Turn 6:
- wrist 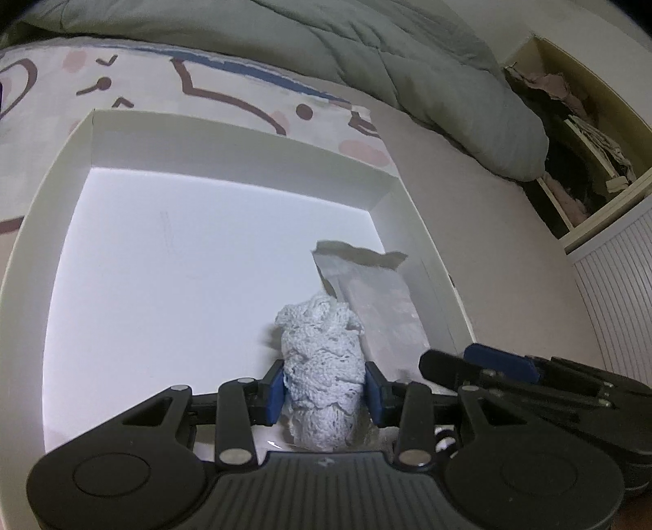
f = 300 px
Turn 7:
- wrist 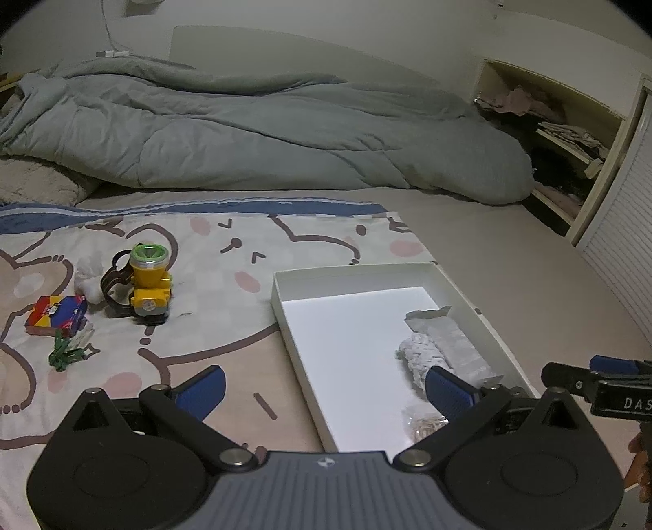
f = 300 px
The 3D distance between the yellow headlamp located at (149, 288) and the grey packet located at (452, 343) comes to 409 millimetres.
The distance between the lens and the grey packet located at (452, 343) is 398 millimetres.
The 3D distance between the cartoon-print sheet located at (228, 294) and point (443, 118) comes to 1128 millimetres.
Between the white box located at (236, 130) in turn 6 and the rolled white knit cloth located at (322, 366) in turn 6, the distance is 177 millimetres.
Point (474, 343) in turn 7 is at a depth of 413 millimetres.
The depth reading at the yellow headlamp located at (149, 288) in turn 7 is 331 millimetres.
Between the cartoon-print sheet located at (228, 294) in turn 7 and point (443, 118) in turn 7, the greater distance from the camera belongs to point (443, 118) in turn 7.
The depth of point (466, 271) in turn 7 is 603 millimetres.
